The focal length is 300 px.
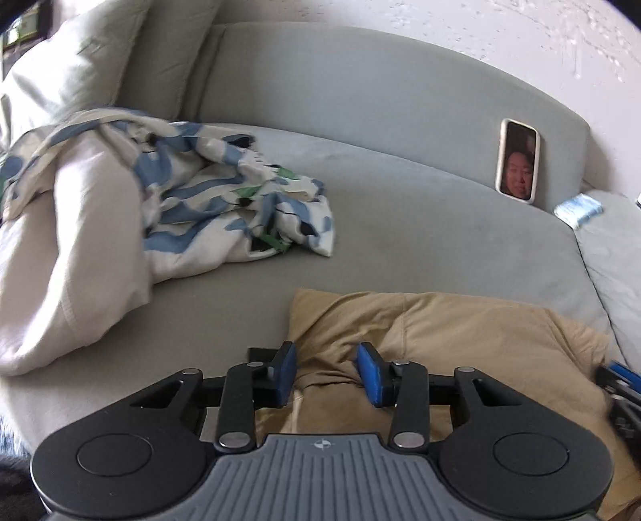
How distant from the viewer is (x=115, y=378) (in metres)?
0.127

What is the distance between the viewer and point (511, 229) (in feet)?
1.193

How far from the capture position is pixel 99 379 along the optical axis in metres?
0.124

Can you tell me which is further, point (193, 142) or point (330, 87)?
point (330, 87)

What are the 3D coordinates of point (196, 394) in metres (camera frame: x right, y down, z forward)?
(-0.039, 0.035, 0.080)

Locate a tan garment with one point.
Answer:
[461, 333]

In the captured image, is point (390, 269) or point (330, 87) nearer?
point (390, 269)

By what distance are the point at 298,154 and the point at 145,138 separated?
0.258m

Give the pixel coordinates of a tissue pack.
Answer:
(579, 209)

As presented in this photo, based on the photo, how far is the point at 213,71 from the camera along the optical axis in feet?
1.720

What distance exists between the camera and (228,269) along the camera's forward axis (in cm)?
21.4

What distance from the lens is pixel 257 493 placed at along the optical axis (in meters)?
0.044

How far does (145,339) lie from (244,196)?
14.4 cm

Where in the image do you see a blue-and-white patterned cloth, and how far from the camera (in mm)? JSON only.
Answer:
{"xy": [224, 200], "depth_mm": 236}

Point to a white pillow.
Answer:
[70,73]

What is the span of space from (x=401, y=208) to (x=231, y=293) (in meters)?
0.228

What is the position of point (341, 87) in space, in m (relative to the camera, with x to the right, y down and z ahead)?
(0.034, -0.377, 0.494)

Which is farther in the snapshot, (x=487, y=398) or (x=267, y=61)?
(x=267, y=61)

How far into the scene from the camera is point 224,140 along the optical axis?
292mm

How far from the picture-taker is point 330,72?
0.487 meters

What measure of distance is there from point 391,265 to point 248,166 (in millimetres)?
160

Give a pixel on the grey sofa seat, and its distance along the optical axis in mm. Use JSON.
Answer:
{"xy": [421, 225], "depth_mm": 318}

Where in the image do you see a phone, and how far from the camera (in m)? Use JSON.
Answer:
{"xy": [518, 162], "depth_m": 0.443}
